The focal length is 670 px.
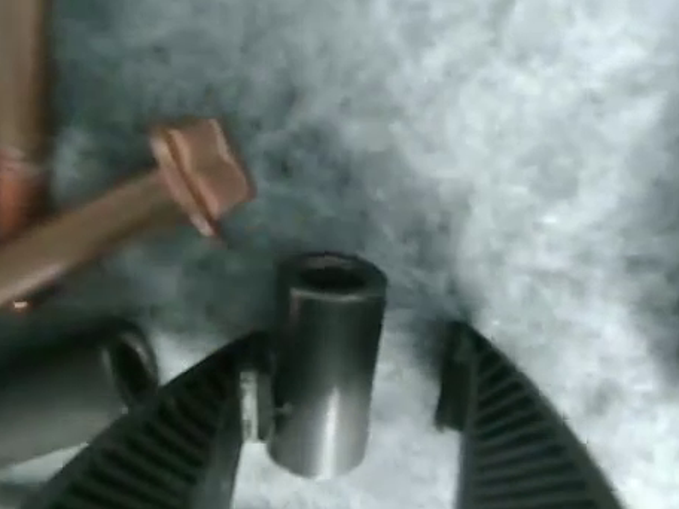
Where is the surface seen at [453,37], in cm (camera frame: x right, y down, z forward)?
(1.7, -3.2, 9.9)

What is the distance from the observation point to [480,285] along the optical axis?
11.5 centimetres

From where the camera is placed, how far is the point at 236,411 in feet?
0.36

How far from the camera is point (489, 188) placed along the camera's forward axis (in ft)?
0.35

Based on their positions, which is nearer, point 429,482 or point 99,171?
point 99,171

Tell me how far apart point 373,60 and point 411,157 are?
1.6cm

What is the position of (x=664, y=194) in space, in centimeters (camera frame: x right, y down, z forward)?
(5.1, -1.0, 10.7)

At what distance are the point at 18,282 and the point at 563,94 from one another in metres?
0.09

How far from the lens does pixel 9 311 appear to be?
12.0 cm

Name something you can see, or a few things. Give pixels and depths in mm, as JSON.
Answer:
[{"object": "black sleeve", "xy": [328, 363], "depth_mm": 108}, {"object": "copper bolt", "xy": [94, 237], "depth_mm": 101}]

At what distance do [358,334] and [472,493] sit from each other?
0.097 feet

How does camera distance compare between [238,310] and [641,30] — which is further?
[238,310]

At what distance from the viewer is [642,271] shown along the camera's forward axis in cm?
11.2

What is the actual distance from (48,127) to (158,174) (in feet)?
0.07

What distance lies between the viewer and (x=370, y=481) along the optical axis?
0.438 ft

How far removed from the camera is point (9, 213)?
106mm

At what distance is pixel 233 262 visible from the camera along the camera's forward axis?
0.375ft

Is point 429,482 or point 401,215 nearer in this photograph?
point 401,215
